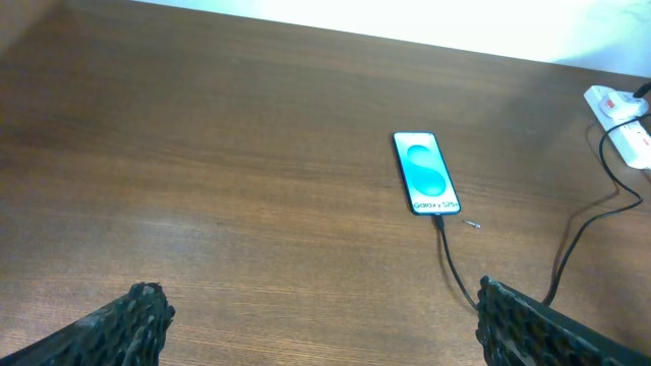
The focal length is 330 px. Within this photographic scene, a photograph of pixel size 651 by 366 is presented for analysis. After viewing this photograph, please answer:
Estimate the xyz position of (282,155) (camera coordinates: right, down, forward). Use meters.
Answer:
(-0.068, -0.044, 0.511)

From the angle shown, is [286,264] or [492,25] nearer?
[286,264]

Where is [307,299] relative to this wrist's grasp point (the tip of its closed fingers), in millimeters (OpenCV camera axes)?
(-21, 104, 296)

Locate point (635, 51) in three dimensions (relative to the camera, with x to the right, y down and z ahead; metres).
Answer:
(0.695, -0.298, 0.738)

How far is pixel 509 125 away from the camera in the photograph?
618 mm

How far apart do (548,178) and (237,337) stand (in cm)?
54.1

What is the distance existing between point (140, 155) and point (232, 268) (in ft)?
0.745

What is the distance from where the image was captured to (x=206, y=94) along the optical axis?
0.568 meters

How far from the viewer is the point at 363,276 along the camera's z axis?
1.367 feet

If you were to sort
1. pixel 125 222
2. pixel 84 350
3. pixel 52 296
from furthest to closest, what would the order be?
pixel 125 222 → pixel 52 296 → pixel 84 350

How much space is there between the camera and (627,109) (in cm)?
61.7

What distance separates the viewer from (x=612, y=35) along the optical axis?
2.333 ft

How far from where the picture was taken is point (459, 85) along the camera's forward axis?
669mm

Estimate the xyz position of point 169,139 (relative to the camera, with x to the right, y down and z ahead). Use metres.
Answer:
(-0.240, -0.067, 0.501)

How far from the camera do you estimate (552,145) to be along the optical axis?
23.67 inches

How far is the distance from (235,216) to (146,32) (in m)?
0.461

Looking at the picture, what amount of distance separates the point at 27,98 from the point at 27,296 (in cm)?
33.5

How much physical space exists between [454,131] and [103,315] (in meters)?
0.601

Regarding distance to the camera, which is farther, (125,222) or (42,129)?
(42,129)

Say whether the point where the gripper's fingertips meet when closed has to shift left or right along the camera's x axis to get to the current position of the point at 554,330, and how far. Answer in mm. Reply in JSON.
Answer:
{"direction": "right", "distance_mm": 47}

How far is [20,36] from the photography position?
0.594m

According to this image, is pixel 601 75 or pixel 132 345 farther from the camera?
pixel 601 75

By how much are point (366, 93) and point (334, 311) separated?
0.401m

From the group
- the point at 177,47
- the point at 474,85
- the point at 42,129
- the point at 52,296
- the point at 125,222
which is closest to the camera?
the point at 52,296

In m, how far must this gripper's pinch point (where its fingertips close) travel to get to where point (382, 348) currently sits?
0.322

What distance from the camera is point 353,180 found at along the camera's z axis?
1.640 ft

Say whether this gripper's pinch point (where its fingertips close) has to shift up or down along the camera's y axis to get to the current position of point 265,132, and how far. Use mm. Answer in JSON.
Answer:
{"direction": "up", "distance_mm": 116}
